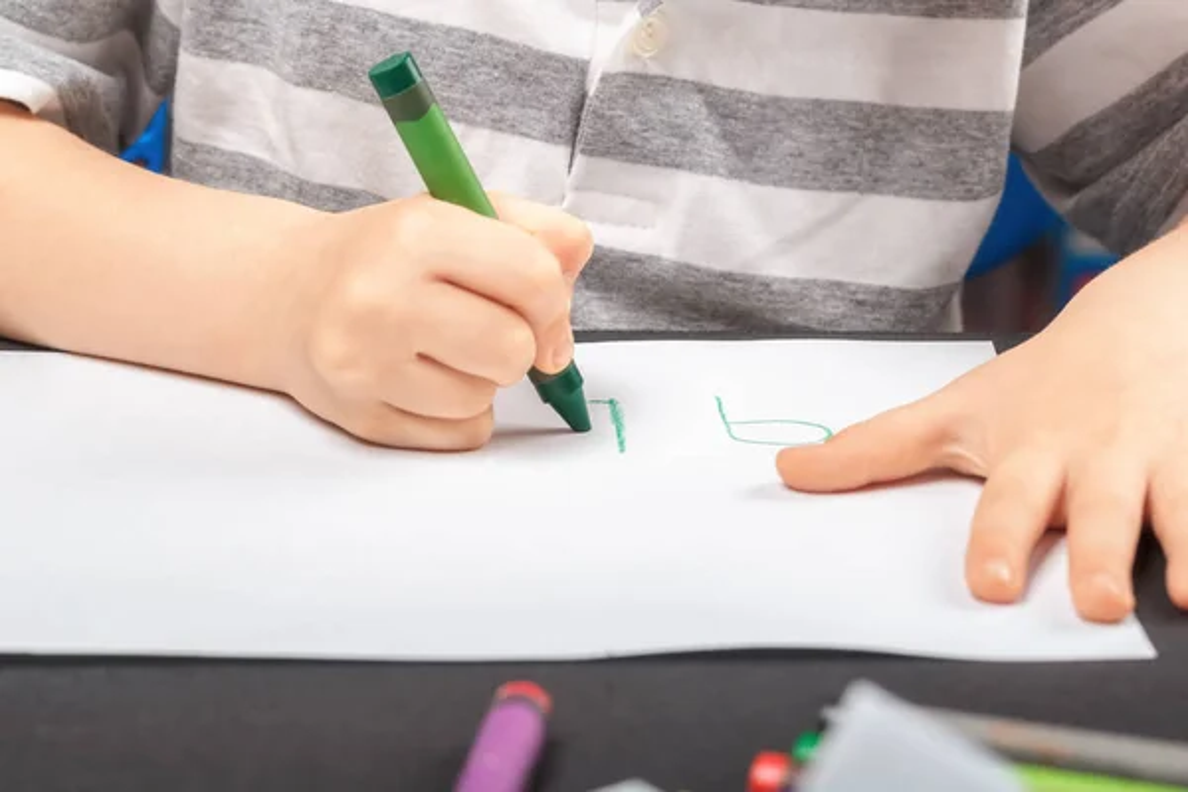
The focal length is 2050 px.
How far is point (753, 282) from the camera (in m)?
0.600
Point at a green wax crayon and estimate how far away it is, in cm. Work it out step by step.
Location: (460, 193)
Endpoints: (389, 58), (587, 430)
Size in pixels = sqrt((587 - 389)**2 + (430 - 58)**2) = 421 px
True size ~ 9.3 cm
Distance from the camera = focal length * true size / size in pixels = 2050 * 9.3 / 421 = 45.3 cm
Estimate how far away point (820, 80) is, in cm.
58.4
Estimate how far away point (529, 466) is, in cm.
46.8
